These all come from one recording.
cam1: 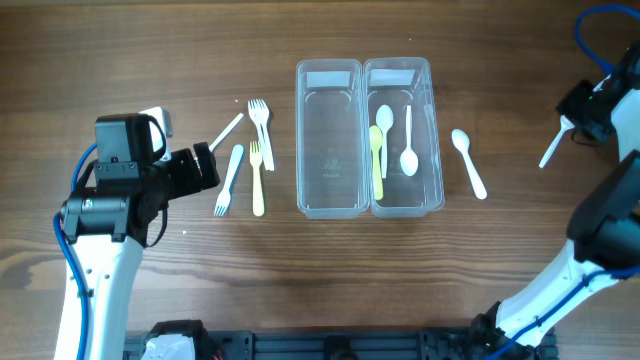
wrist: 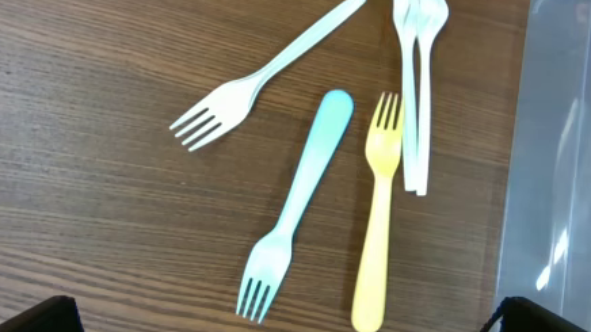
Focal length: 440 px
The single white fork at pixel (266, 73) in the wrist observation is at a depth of 29.0 cm.
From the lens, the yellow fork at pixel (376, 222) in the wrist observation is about 29.5 cm away.
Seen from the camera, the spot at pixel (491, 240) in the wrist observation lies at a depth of 31.8 cm.
